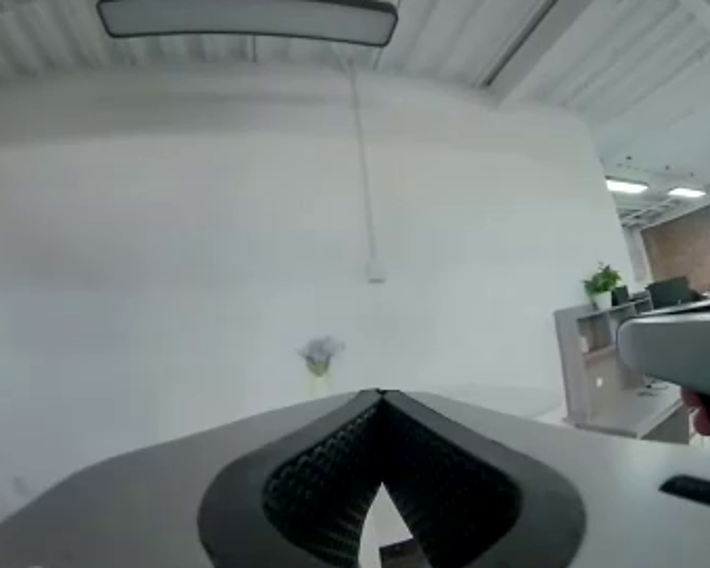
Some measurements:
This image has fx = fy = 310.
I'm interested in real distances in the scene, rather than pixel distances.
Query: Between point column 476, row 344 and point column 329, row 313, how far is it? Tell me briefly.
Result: Around 73 cm, point to point.
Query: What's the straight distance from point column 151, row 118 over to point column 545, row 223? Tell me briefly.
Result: ~236 cm
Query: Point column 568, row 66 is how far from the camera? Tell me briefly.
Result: Looks like 161 cm.
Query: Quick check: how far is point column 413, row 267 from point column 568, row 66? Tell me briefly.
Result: 190 cm
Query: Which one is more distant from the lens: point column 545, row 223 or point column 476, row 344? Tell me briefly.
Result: Point column 545, row 223 is farther.
